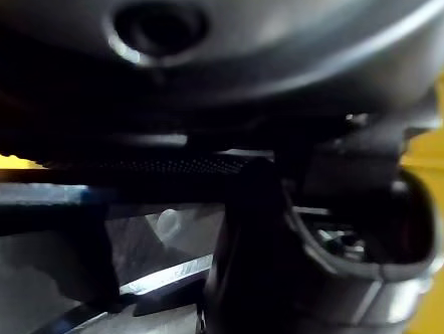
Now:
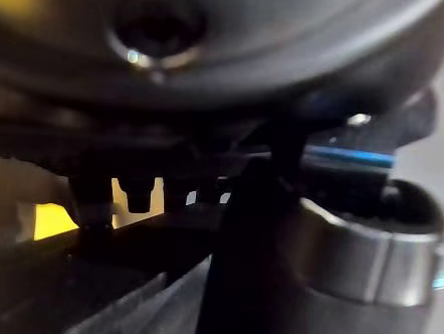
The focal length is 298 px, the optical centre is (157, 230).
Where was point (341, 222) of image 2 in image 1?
moved
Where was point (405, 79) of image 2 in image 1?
on the gripper
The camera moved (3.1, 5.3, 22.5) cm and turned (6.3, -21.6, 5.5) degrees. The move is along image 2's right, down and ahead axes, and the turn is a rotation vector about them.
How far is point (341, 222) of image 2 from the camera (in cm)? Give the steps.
Match in image 1: it moved, so can't triangulate
Depth ~ 4.4 cm
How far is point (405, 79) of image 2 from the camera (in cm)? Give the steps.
Match in image 1: it moves with the camera, so can't triangulate
Depth ~ 4.6 cm
